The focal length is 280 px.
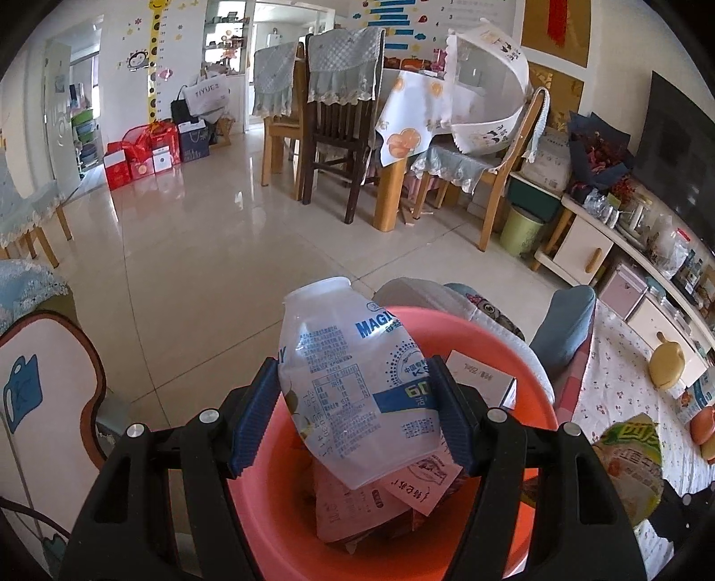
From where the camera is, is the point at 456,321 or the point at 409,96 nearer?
the point at 456,321

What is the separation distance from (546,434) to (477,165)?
1.286 meters

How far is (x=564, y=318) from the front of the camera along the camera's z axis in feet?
1.048

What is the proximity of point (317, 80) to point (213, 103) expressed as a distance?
189.7cm

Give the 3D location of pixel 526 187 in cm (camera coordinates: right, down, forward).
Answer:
(90.1, -54.4, 114.7)

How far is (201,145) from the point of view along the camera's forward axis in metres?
2.119

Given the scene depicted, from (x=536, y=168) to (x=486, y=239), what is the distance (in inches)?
19.99

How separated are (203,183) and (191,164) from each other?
661 mm

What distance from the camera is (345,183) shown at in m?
1.741

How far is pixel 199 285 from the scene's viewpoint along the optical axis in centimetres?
93.1

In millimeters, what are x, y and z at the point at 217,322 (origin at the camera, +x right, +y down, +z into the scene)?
(-448, 101, 824)

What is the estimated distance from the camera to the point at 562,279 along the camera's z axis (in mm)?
1224

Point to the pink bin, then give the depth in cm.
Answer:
(532, 380), 16.5 cm

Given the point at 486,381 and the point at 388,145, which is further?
the point at 388,145

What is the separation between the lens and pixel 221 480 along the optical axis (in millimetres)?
49

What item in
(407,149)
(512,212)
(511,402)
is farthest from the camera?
(512,212)

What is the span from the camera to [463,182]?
1155 mm

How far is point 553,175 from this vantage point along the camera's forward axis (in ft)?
3.426

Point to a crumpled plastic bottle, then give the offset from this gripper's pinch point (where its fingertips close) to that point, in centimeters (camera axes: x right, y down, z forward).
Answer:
[353,380], offset (0.0, 0.0, -2.5)
